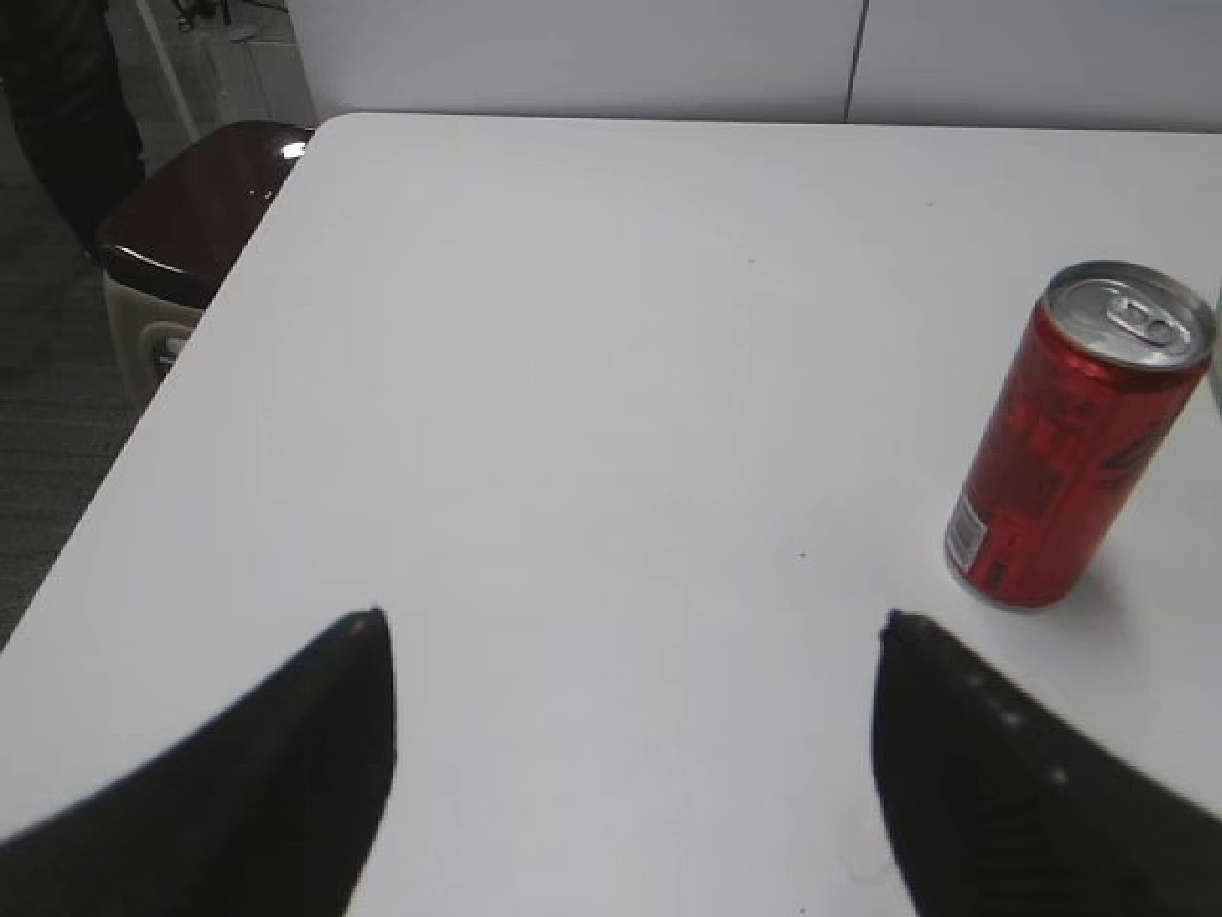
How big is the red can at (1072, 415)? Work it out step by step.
Real span ≈ 14.2 cm
Edges: (969, 585), (1160, 274)
Span in the image = √((1160 − 969)² + (585 − 274)²) = 365 px
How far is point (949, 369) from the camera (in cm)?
49.7
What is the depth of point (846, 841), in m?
0.334
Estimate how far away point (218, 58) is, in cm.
167.2
